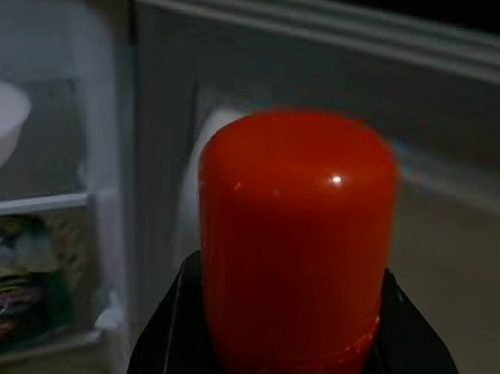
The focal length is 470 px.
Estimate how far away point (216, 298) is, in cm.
6.4
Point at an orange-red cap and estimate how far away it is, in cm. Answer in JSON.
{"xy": [297, 186], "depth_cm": 5.7}
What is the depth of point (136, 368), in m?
0.068
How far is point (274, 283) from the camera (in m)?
0.058
